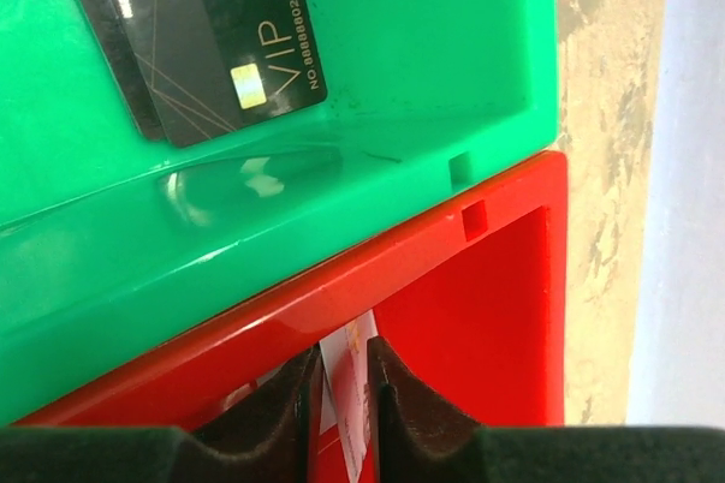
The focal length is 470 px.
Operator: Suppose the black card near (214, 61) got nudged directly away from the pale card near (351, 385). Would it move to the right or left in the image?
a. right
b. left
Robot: b
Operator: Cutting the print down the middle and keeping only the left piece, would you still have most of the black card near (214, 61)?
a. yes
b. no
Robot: a
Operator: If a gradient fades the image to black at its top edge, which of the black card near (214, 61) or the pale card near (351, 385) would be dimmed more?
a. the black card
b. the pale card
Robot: a
